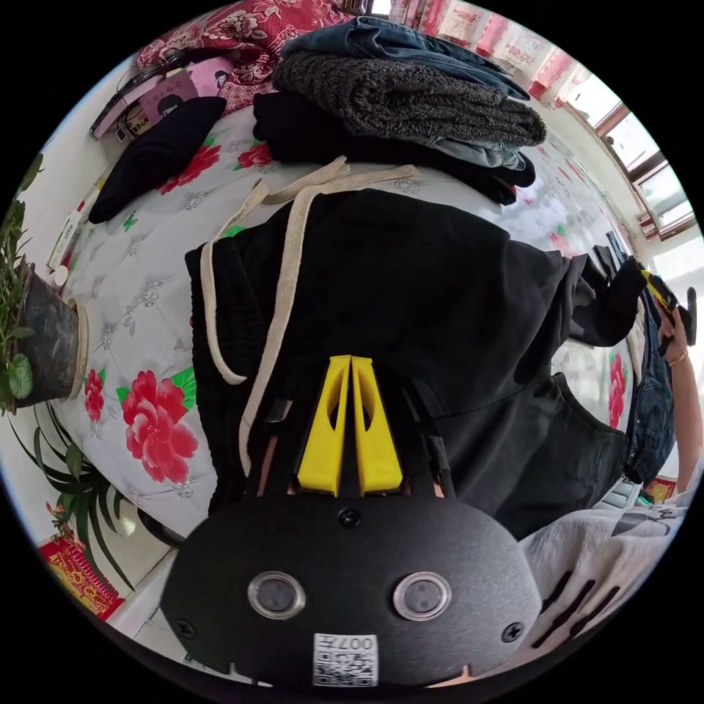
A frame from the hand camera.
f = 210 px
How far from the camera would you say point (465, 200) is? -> 241mm
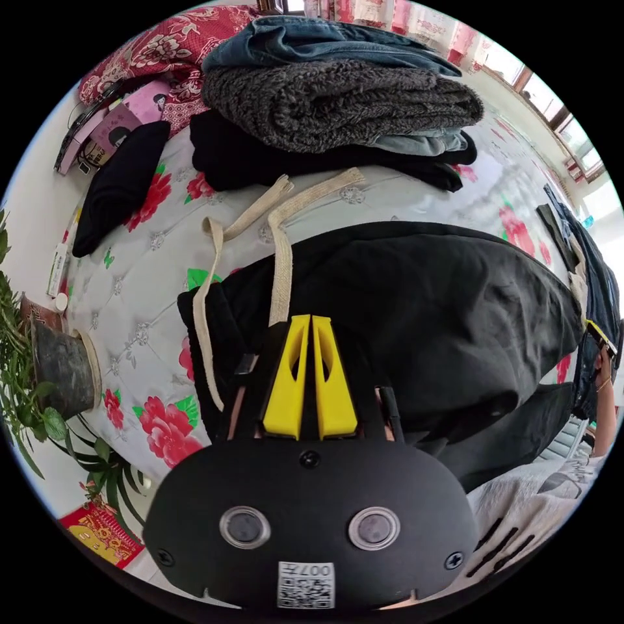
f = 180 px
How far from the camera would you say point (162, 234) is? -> 223mm
